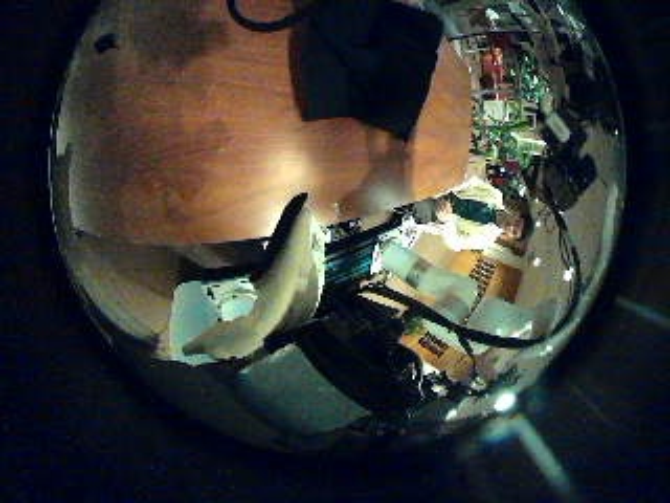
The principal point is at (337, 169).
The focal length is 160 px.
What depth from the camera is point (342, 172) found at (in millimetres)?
275

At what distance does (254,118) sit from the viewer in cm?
18.5

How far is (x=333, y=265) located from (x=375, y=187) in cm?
24.1

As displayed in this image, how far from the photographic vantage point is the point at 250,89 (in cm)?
17.3

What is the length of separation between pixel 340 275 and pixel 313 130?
15.93 inches

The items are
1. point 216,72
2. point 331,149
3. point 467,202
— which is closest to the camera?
point 216,72

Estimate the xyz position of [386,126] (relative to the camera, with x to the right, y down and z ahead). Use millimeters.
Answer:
(91, -80, 283)

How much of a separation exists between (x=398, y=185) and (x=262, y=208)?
11.91 inches

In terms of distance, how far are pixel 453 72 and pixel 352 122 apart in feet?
1.81

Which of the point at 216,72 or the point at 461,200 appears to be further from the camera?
the point at 461,200

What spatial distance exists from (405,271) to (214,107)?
547 millimetres

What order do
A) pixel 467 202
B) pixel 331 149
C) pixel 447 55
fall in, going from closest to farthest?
pixel 331 149 < pixel 447 55 < pixel 467 202

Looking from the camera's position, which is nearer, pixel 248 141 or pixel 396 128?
pixel 248 141

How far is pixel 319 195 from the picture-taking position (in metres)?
0.26

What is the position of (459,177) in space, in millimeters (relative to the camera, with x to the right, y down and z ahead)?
(581, 35, 636)

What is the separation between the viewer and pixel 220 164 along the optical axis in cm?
17.2

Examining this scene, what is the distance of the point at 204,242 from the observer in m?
0.17

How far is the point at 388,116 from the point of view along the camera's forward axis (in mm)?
273

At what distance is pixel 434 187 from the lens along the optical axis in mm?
488

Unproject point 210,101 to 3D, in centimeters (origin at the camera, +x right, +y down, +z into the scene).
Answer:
(-15.5, -8.3, 15.0)

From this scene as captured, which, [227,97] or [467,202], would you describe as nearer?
[227,97]

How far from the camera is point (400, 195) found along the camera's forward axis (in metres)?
0.38
